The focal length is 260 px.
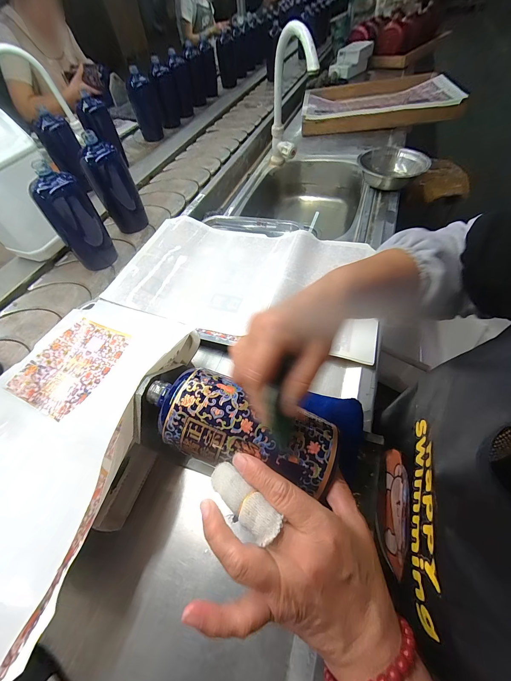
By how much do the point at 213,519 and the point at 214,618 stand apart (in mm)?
48

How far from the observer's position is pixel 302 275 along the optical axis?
0.502 m

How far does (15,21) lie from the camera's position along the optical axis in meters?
1.198

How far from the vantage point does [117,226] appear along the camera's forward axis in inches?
25.66

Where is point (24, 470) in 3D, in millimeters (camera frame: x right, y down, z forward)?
(-264, 149, 301)

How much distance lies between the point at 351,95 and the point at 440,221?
2.168 ft

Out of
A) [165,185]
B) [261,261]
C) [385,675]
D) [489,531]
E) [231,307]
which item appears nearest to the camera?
[489,531]

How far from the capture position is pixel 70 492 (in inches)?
10.83

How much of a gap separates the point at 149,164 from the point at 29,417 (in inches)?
33.35

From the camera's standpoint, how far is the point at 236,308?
48.2cm

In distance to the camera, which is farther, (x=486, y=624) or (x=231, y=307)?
(x=231, y=307)

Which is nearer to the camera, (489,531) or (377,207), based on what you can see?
(489,531)

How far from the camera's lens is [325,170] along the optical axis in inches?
32.96

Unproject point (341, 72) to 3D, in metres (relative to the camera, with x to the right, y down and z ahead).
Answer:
(0.448, -1.391, 1.369)

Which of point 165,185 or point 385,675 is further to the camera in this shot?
point 165,185

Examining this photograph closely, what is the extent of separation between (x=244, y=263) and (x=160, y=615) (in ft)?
1.758

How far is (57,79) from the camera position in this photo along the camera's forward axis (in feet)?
4.231

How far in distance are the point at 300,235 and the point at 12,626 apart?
640mm

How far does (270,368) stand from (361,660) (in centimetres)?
19.0

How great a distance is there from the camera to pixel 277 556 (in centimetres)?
17.6

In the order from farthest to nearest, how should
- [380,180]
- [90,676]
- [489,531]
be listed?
[380,180], [90,676], [489,531]

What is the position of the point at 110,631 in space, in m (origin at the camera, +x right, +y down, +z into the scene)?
(-0.147, 0.296, 0.268)

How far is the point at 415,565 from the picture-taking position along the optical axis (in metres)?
0.199
